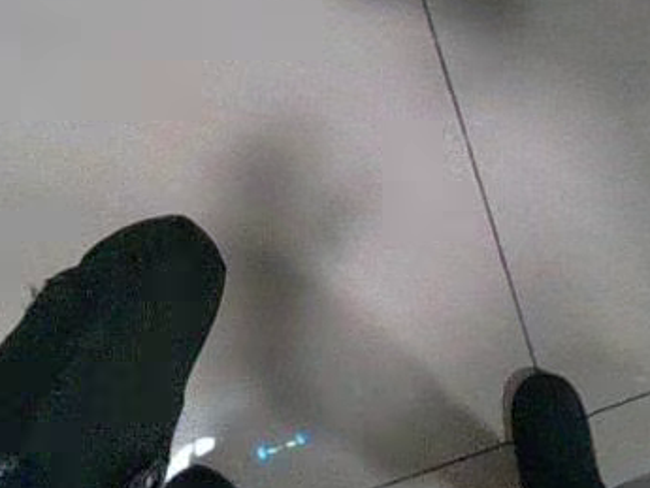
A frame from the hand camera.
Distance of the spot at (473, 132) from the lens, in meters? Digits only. 0.724
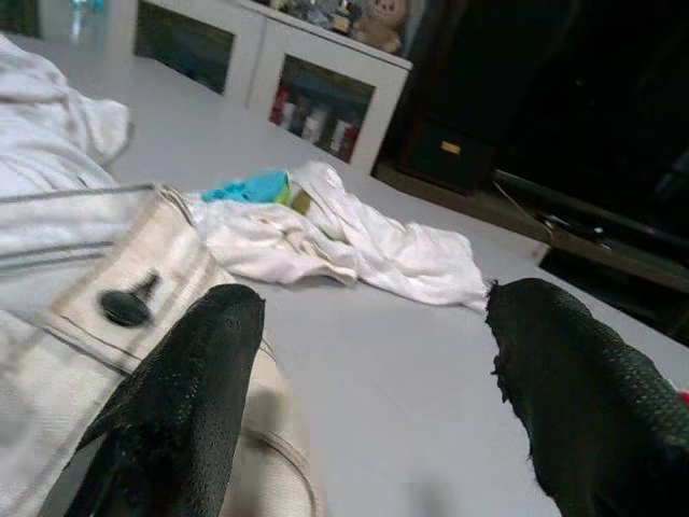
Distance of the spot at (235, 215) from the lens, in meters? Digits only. 0.411
